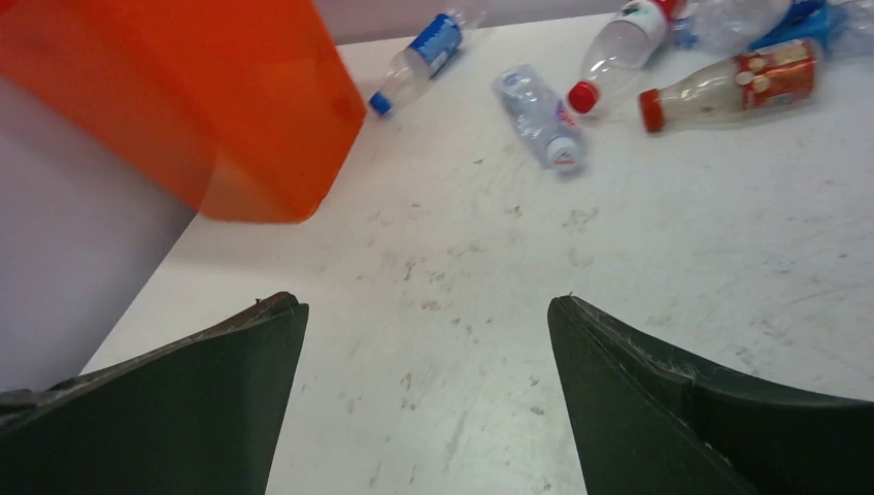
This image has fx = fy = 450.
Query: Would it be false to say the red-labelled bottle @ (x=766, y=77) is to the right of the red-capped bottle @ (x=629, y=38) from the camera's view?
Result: no
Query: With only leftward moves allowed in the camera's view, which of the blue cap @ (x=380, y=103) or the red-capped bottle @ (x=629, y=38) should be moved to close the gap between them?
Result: the red-capped bottle
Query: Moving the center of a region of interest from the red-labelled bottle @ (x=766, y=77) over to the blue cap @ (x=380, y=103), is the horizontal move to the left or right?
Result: left
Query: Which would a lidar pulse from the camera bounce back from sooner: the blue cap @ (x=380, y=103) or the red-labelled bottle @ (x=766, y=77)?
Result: the red-labelled bottle
